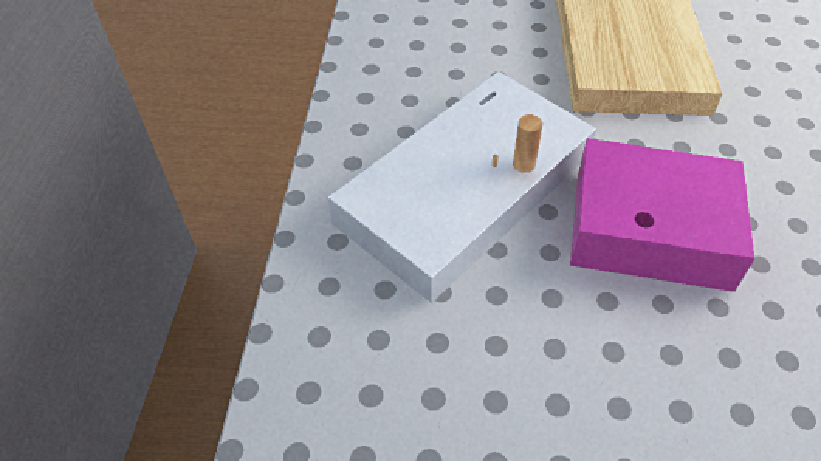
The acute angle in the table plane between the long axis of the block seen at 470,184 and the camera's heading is 45 degrees.
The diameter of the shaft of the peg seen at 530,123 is 2 cm.
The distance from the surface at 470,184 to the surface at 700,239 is 19 cm.
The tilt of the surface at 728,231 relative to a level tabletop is 0 degrees.
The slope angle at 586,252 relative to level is 90 degrees.
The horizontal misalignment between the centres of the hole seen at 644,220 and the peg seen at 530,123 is 11 cm.
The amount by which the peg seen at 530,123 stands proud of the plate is 5 cm.
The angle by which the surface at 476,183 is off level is 0 degrees.
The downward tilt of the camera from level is 53 degrees.
